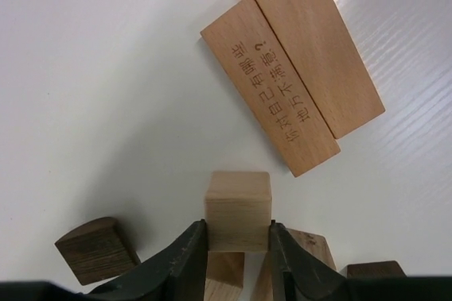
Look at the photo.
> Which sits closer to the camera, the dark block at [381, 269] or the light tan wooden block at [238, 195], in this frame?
the light tan wooden block
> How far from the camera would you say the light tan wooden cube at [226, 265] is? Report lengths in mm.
165 millimetres
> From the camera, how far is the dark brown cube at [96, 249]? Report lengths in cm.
16.2 centimetres
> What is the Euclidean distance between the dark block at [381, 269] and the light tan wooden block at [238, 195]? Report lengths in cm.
10.0 centimetres
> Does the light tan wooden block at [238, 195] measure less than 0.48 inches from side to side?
no
